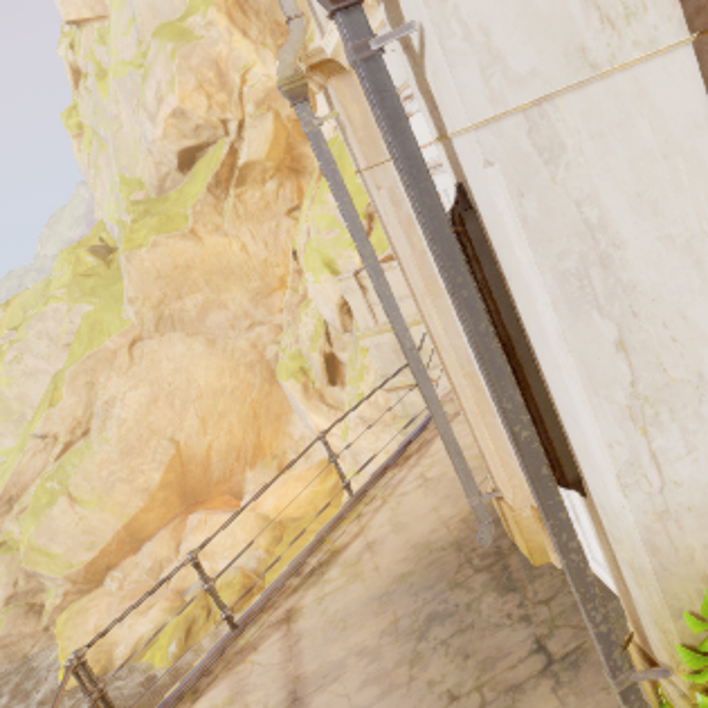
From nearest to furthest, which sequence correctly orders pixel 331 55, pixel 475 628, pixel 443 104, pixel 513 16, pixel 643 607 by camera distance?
1. pixel 513 16
2. pixel 443 104
3. pixel 643 607
4. pixel 331 55
5. pixel 475 628

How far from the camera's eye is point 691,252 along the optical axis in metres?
2.98

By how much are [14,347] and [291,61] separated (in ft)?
90.9

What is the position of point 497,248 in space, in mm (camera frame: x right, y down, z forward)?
(710, -519, 3411)

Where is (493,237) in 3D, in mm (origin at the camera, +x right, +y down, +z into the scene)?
(686, -571, 3399)

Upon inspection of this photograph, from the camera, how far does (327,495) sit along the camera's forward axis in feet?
91.5

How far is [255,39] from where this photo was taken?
943 inches

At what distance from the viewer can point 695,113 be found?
2.80m

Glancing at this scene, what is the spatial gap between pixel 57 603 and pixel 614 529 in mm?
28956

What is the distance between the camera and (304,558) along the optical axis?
28.3ft

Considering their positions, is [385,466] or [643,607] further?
[385,466]

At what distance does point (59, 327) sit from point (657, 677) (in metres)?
28.9

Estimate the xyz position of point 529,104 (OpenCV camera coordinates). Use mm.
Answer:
(748, -1065, 2911)

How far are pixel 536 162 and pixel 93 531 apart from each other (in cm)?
2800

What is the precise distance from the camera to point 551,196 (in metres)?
3.02

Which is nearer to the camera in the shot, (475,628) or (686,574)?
(686,574)

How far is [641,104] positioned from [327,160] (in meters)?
3.38

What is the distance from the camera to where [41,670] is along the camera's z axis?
31.1 metres

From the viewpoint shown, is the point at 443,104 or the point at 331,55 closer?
the point at 443,104

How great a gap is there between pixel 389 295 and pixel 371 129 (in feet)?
4.53

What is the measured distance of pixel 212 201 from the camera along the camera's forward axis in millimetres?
25775

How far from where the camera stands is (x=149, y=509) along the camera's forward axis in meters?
28.7

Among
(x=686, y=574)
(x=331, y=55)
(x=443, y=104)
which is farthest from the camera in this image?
(x=331, y=55)
